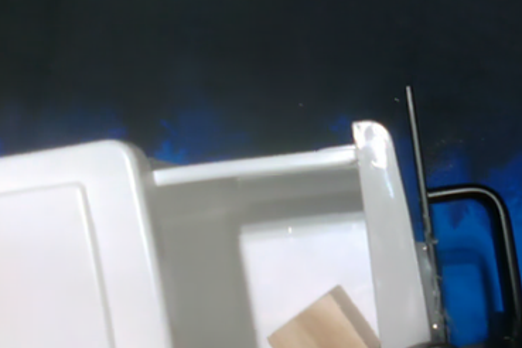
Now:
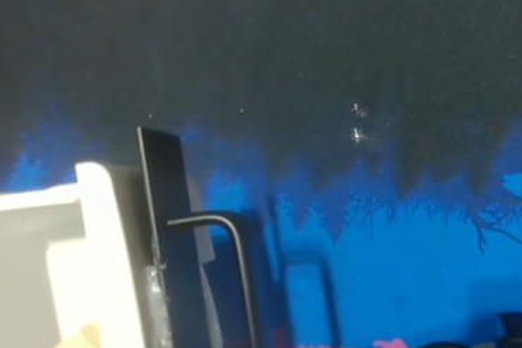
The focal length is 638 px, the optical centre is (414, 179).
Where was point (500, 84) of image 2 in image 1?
out of view
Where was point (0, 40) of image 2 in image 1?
[144, 25]
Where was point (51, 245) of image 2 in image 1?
[244, 230]
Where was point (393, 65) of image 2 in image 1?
out of view
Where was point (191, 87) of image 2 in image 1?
[344, 75]
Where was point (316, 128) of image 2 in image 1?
[475, 119]
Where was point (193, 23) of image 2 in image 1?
[346, 9]
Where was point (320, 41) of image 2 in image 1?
[480, 28]
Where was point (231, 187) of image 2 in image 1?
hidden
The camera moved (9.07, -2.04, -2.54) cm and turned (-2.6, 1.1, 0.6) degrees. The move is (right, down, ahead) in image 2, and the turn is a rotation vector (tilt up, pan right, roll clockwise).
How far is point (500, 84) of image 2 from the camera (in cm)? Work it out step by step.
Match in image 1: out of view, so can't triangulate
Estimated depth ≈ 40.2 cm
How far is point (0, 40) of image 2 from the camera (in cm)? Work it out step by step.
Match in image 1: (144, 25)
Lens distortion: small
With the camera's turn undone = (144, 25) rotated by (2.6, -1.1, -0.6) degrees = (124, -4)
Disparity in x = 124 - 0 = 124 px
Pixels from centre = 124 - 414 = -290 px
Depth = (focal length · move right - pixels from centre · move ahead) / disparity = (638 · 9.07 - (-290) · (-2.54)) / 124 = (5786.66 - 736.6) / 124 = 5050.06 / 124 = 40.7 cm
